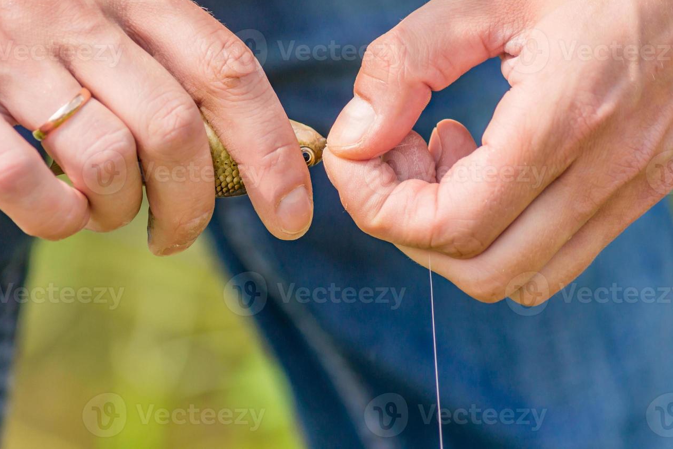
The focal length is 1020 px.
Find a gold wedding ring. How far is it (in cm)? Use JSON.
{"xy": [62, 115], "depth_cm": 27.5}
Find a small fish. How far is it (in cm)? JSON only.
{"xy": [232, 169], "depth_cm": 30.8}
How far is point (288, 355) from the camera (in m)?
0.419
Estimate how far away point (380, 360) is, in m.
0.398
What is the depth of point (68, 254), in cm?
44.8
